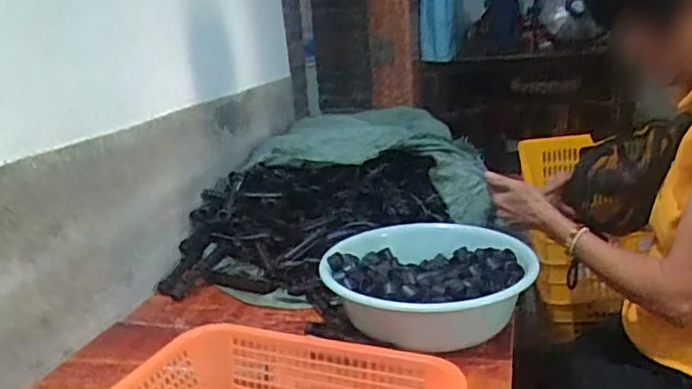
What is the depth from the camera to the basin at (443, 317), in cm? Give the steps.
Edges: (319, 271), (539, 271)
Real size across the line of sight ≈ 31.9 cm
Size in the image = 539 - 319 = 220 px
Focal length ≈ 600 px
Distance = focal length * real size / size in the image = 600 * 31.9 / 220 = 87.0 cm
